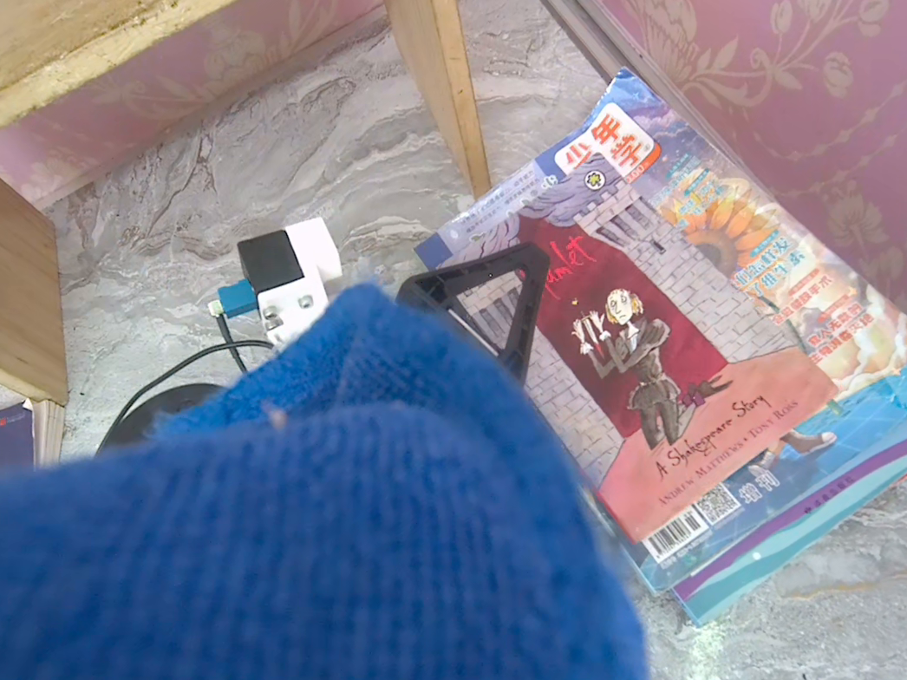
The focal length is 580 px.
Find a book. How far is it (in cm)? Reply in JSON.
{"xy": [635, 186], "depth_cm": 38.2}
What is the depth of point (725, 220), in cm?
35.4
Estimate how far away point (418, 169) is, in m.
0.498
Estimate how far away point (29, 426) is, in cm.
46.8
